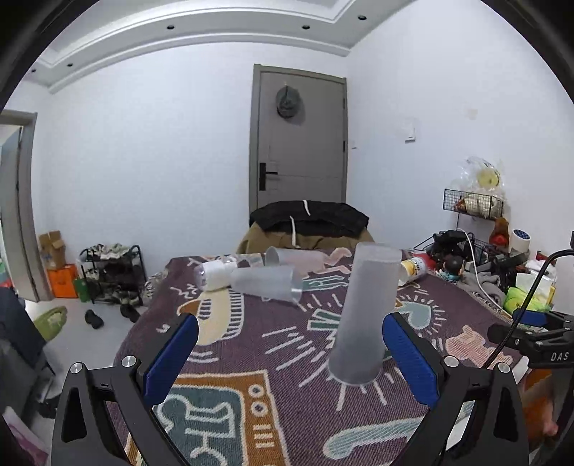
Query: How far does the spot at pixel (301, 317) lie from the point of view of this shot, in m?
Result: 0.420m.
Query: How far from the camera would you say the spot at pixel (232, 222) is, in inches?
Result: 72.9in.
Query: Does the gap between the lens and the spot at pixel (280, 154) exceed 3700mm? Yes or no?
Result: No.
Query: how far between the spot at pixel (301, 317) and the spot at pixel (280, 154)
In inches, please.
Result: 64.4in.
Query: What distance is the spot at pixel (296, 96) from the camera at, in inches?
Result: 60.7in.
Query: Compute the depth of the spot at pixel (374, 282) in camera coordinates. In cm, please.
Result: 22.2cm.
